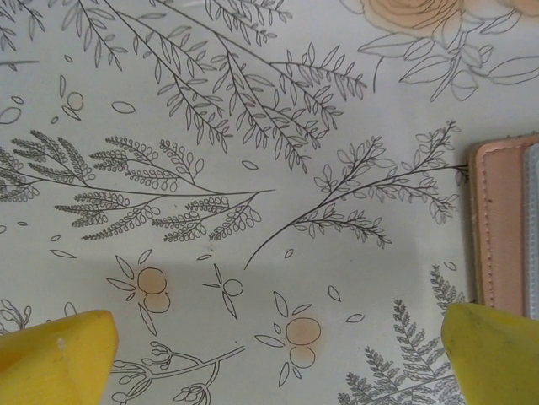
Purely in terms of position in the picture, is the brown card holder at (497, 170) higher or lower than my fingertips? higher
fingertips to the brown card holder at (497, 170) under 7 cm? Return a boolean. false
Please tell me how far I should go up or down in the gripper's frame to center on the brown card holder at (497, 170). up by 3.2 cm
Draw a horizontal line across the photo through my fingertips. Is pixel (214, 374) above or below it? below
